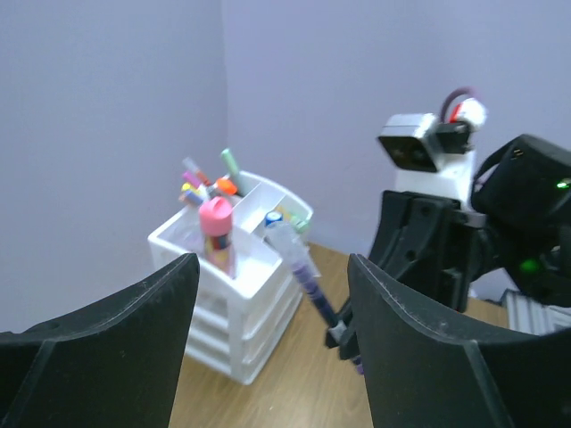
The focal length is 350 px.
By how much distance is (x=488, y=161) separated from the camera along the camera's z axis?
30.4 cm

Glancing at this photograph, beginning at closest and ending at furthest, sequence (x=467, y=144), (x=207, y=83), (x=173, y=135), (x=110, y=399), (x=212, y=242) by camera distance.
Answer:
(x=110, y=399) < (x=467, y=144) < (x=212, y=242) < (x=173, y=135) < (x=207, y=83)

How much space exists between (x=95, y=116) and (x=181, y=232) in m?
0.226

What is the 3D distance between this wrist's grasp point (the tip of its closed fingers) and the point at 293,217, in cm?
45.8

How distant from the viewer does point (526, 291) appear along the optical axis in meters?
0.307

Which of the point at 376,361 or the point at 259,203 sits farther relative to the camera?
the point at 259,203

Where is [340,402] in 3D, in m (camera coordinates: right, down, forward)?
(0.089, 0.312, 0.587)

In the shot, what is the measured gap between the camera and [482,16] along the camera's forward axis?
566 millimetres

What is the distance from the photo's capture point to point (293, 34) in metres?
0.702

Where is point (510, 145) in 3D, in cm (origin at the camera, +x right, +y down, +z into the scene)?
(18.1, -5.9, 28.1)

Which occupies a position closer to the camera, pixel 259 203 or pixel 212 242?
pixel 212 242

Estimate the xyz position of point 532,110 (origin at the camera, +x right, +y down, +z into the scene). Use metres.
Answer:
(0.430, -0.191, 0.608)

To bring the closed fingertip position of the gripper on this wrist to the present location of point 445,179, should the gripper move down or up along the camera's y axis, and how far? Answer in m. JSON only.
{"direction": "up", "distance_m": 0.047}

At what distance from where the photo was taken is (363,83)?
698mm

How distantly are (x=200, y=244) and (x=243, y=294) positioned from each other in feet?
0.338

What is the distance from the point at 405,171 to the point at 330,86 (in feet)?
1.661

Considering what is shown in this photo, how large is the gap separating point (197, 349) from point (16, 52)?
1.668ft

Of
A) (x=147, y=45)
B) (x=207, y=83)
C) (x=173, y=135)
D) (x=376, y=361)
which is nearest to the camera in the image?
(x=376, y=361)

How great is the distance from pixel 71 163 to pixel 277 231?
473 mm

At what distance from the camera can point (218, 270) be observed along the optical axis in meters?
0.468

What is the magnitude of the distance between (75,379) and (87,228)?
23.64 inches

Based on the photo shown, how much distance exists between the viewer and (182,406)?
1.855 feet

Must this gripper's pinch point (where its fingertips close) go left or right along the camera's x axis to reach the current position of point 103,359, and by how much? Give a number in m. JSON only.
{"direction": "left", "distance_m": 0.033}

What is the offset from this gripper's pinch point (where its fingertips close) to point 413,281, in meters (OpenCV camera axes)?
(0.097, 0.027, 0.103)

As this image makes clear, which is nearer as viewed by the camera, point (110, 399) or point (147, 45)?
point (110, 399)

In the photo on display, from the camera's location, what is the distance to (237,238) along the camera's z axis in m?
0.552

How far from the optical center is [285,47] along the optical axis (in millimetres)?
722
